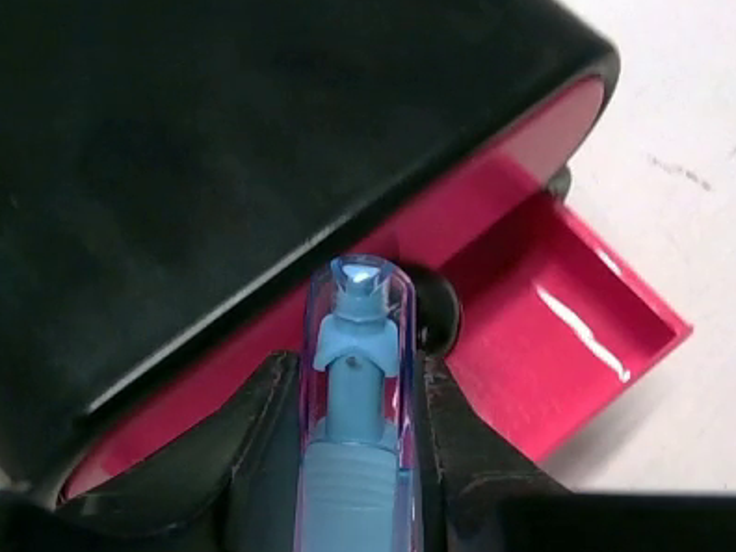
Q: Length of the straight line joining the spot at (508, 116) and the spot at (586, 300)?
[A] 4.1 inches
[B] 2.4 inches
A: A
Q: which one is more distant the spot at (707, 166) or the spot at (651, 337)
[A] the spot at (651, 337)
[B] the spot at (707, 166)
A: B
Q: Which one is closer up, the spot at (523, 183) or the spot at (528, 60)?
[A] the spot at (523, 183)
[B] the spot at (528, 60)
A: B
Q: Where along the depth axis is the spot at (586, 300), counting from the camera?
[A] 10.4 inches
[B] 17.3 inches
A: A
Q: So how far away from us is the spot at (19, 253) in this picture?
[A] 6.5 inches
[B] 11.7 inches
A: A
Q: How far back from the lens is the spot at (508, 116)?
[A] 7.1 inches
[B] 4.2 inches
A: A
